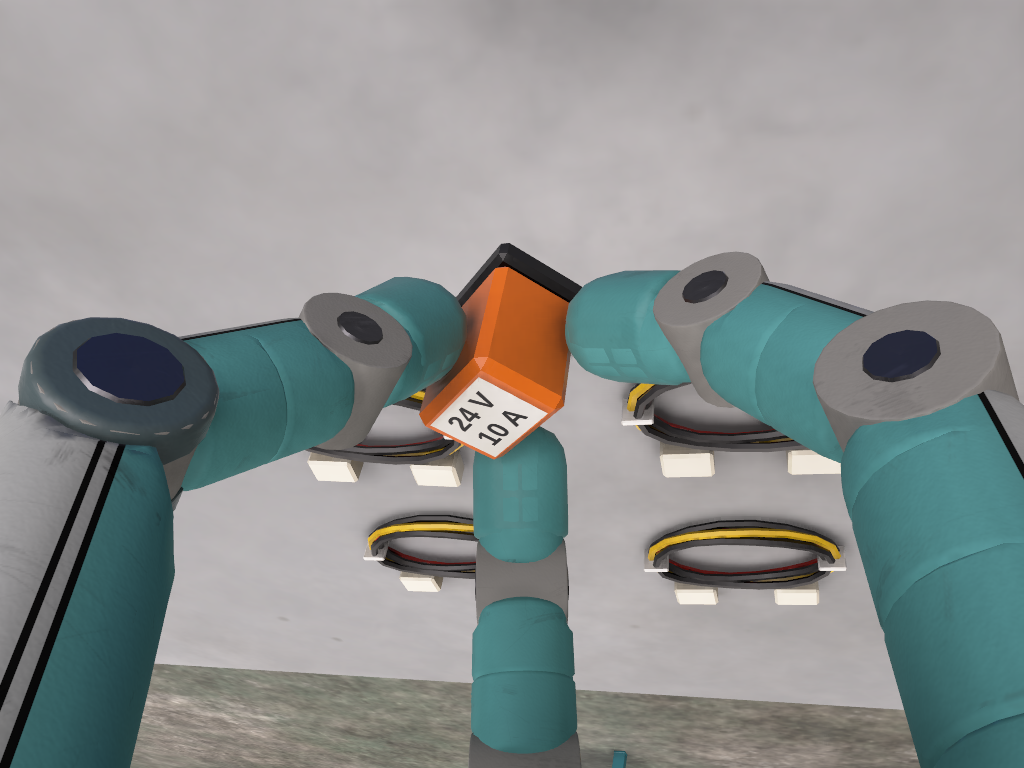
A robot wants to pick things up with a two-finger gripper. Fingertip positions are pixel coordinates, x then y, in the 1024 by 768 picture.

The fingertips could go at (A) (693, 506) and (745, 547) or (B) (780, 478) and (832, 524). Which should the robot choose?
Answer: A

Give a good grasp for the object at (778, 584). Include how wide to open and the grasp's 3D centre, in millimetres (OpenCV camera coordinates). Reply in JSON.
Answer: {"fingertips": [[727, 517], [733, 591]], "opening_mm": 87, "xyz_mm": [124, 98, 437]}

